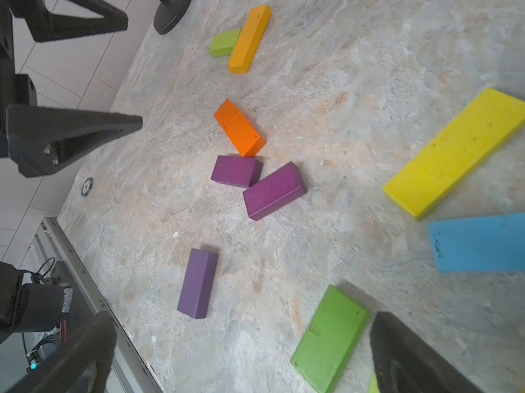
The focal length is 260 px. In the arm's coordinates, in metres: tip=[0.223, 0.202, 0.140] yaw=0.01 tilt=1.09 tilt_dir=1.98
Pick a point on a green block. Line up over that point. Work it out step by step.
Green block: pixel (333, 330)
Where the gripper would land: (349, 324)
Offset right in the picture: about -0.011 m
Offset up in the picture: about -0.004 m
Picture right, in the arm's axes = (cos(yaw), sin(yaw)) = (cos(0.01), sin(0.01)) = (1.000, 0.010)
Picture up, in the arm's axes = (-sin(yaw), cos(yaw)) = (-0.010, 1.000)
Move = offset right * picture right + offset up * picture up = -0.011 * (1.000, 0.010) + (-0.004) * (-0.010, 1.000) = (-0.011, -0.004) m
Target = tip + move = (0.223, 0.202) + (-0.011, -0.004) = (0.212, 0.198) m
Distance to move = sqrt((-0.011)^2 + (-0.004)^2) = 0.012 m
Lined up before moving (within 0.02 m)? 0.012 < 0.02, so yes
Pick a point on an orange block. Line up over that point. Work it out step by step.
Orange block: pixel (247, 141)
Where the gripper would land: (349, 324)
Offset right in the picture: about -0.080 m
Offset up in the picture: about 0.168 m
Picture right, in the arm's axes = (cos(yaw), sin(yaw)) = (cos(0.01), sin(0.01)) = (1.000, 0.010)
Picture up, in the arm's axes = (-sin(yaw), cos(yaw)) = (-0.010, 1.000)
Move = offset right * picture right + offset up * picture up = -0.080 * (1.000, 0.010) + 0.168 * (-0.010, 1.000) = (-0.082, 0.167) m
Target = tip + move = (0.223, 0.202) + (-0.082, 0.167) = (0.141, 0.369) m
Distance to move = sqrt((-0.082)^2 + 0.167^2) = 0.186 m
Lined up before moving (within 0.02 m)? 0.186 >= 0.02, so no
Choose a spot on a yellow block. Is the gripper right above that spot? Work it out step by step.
Yellow block: pixel (493, 117)
Where the gripper would land: (349, 324)
Offset right in the picture: about 0.112 m
Offset up in the picture: about 0.110 m
Picture right, in the arm's axes = (cos(yaw), sin(yaw)) = (cos(0.01), sin(0.01)) = (1.000, 0.010)
Picture up, in the arm's axes = (-sin(yaw), cos(yaw)) = (-0.010, 1.000)
Move = offset right * picture right + offset up * picture up = 0.112 * (1.000, 0.010) + 0.110 * (-0.010, 1.000) = (0.111, 0.111) m
Target = tip + move = (0.223, 0.202) + (0.111, 0.111) = (0.334, 0.313) m
Distance to move = sqrt(0.111^2 + 0.111^2) = 0.157 m
Lined up (within 0.02 m)? 0.157 >= 0.02, so no
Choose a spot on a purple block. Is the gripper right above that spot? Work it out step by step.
Purple block: pixel (281, 186)
Where the gripper would land: (349, 324)
Offset right in the picture: about -0.043 m
Offset up in the picture: about 0.106 m
Picture right, in the arm's axes = (cos(yaw), sin(yaw)) = (cos(0.01), sin(0.01)) = (1.000, 0.010)
Picture up, in the arm's axes = (-sin(yaw), cos(yaw)) = (-0.010, 1.000)
Move = offset right * picture right + offset up * picture up = -0.043 * (1.000, 0.010) + 0.106 * (-0.010, 1.000) = (-0.044, 0.106) m
Target = tip + move = (0.223, 0.202) + (-0.044, 0.106) = (0.179, 0.308) m
Distance to move = sqrt((-0.044)^2 + 0.106^2) = 0.115 m
Lined up (within 0.02 m)? 0.115 >= 0.02, so no
